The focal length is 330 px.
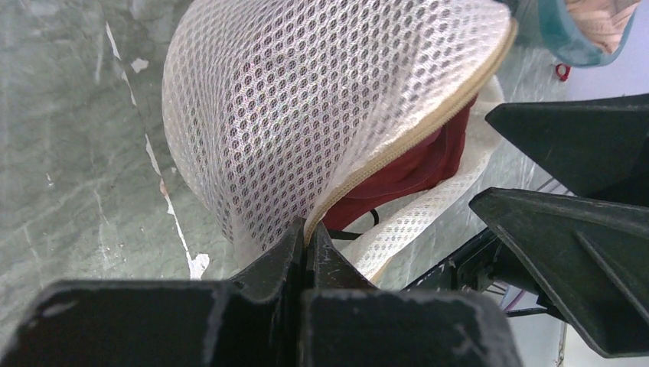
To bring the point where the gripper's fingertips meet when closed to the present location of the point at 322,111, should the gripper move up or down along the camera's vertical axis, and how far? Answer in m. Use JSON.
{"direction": "up", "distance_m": 0.046}

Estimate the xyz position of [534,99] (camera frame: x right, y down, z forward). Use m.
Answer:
(0.297, -0.121, 0.461)

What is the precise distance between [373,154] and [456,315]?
88 millimetres

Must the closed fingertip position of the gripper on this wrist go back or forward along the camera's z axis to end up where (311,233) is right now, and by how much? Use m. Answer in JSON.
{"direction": "back", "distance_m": 0.026}

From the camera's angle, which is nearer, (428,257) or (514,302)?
(428,257)

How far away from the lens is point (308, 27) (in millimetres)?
126

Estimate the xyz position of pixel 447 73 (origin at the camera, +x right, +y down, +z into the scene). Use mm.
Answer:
(42, -38, 112)

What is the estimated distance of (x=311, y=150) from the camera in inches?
5.06

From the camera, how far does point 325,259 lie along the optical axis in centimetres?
9.5

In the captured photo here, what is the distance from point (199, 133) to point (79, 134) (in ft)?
0.26

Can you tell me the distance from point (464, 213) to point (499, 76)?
0.561 feet

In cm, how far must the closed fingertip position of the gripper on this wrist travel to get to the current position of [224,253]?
10.4

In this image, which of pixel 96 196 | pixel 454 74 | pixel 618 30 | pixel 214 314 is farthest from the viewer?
pixel 618 30

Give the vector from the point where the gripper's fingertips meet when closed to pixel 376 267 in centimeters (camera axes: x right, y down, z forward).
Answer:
(3.5, 2.7, 3.1)

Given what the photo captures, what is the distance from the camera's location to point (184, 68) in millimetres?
140

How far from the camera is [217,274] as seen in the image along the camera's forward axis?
22.7 cm

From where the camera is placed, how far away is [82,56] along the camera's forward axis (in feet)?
0.54

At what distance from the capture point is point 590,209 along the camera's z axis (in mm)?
115

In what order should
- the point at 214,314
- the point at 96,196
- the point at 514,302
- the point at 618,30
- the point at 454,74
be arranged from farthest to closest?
the point at 514,302 → the point at 618,30 → the point at 96,196 → the point at 454,74 → the point at 214,314

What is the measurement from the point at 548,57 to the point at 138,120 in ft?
1.72

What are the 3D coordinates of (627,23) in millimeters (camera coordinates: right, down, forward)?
(348, -185, 374)

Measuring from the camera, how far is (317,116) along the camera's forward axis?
12.7 centimetres

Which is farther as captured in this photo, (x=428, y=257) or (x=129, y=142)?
(x=428, y=257)

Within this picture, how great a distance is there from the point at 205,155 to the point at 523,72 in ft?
1.47

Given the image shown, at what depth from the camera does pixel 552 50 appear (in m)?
0.32

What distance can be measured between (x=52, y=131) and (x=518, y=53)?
47.5 centimetres

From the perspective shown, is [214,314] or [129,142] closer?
[214,314]
